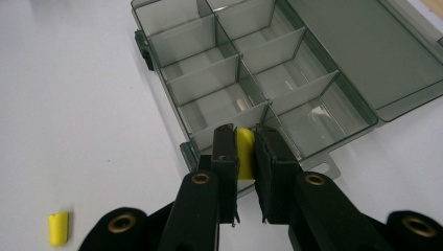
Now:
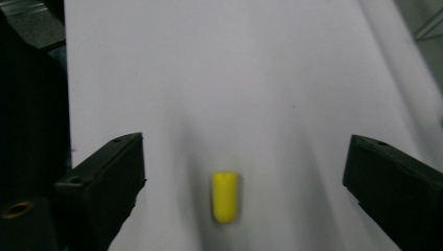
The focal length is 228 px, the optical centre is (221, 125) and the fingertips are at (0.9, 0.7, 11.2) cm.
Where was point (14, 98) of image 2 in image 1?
out of view
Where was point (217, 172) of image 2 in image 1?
[51, 214]
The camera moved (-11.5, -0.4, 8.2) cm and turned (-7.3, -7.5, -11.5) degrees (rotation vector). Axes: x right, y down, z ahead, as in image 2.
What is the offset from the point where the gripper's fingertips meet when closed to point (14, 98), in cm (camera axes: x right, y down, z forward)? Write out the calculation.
Same point in image 1: out of view, so can't triangulate
Estimated depth ≈ 17.7 cm
Right of the camera = (x - centre x) × depth / focal length = (14 - 221) × 17.7 / 228 = -16.1 cm
Down from the camera = (y - centre y) × depth / focal length = (98 - 125) × 17.7 / 228 = -2.1 cm
From the fingertips = (right, down, depth) - fingertips = (-16.1, -2.1, 17.7) - (0.9, 0.7, 11.2) = (-17.0, -2.8, 6.5) cm
Would closing now pinch that exact spot? no
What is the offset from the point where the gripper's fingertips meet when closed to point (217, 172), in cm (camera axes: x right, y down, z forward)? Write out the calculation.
Same point in image 1: (51, 214)
Lens distortion: small
Corrected for the turn = (51, 214) rotated by (7.3, 7.5, 11.5) degrees = (88, 148)
Shift in x = 88 - 217 = -129 px
Pixels from centre = 88 - 221 = -133 px
Depth = (focal length × move right - pixels from centre × move ahead) / shift = (228 × (-11.5) - (-133) × 8.2) / (-129) = (-2622 - (-1090.6)) / (-129) = -1531.4 / (-129) = 11.9 cm
Right of the camera = (x - centre x) × depth / focal length = (217 - 221) × 11.9 / 228 = -0.2 cm
Down from the camera = (y - centre y) × depth / focal length = (172 - 125) × 11.9 / 228 = 2.5 cm
From the fingertips = (right, down, depth) - fingertips = (-0.2, 2.5, 11.9) - (0.9, 0.7, 11.2) = (-1.1, 1.8, 0.7) cm
Would closing now pinch that exact spot? no
